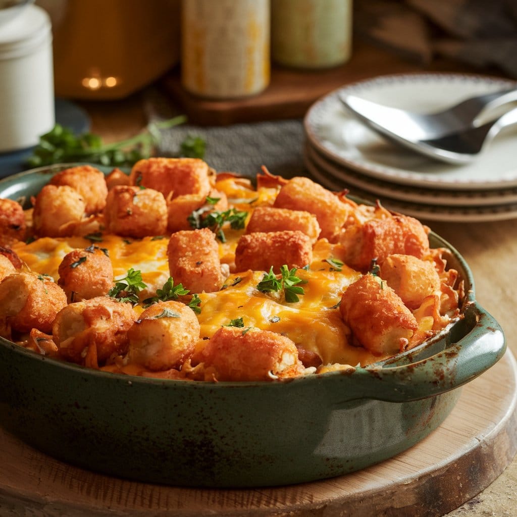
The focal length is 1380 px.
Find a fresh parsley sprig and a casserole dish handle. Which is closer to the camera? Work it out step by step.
Fresh parsley sprig: pixel (95, 146), depth ≈ 89.2 cm
Casserole dish handle: pixel (441, 366), depth ≈ 55.0 cm
Depths: 55.0 < 89.2
Closer to the camera: casserole dish handle
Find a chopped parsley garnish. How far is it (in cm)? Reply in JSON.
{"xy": [217, 219], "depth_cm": 66.4}
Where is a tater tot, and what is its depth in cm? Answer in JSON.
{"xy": [250, 356], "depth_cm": 54.5}
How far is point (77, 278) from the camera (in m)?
0.602
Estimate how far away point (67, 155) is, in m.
0.871
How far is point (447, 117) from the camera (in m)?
0.887
